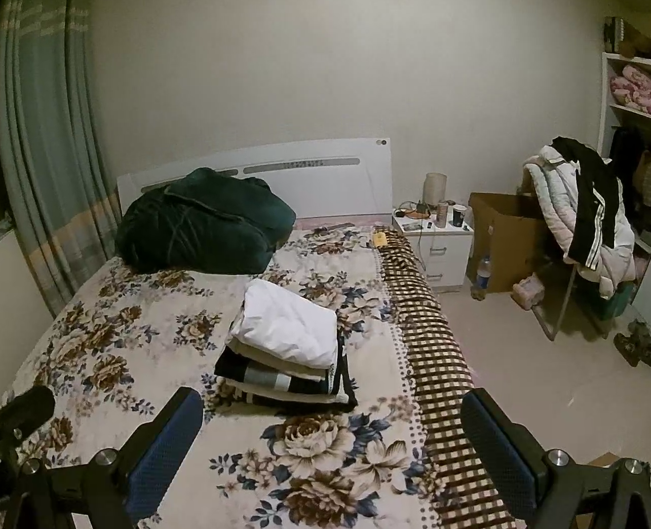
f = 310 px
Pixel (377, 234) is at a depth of 6.4 ft.
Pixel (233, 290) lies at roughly 4.8 ft from the camera.
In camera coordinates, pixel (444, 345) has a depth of 3.5 ft.
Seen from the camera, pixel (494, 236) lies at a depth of 6.7 ft.
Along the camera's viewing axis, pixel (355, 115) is 6.7 ft out.
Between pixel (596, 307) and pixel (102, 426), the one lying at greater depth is pixel (596, 307).
